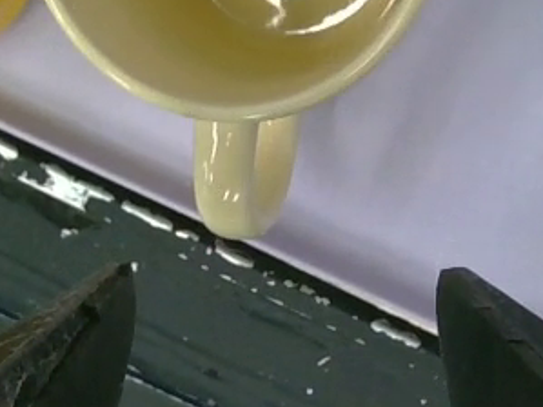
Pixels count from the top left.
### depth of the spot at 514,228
Approx. 232mm

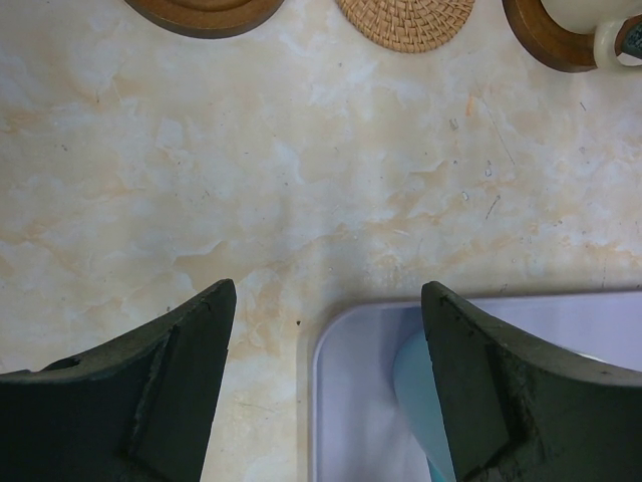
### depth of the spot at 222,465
Approx. 225mm

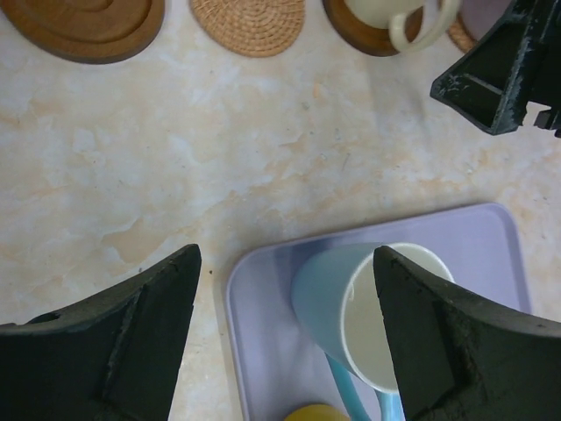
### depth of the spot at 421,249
Approx. 196mm

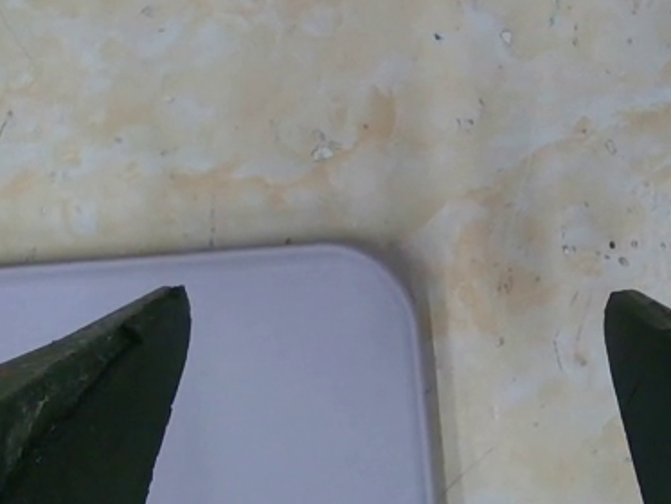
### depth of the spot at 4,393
Approx. 96mm

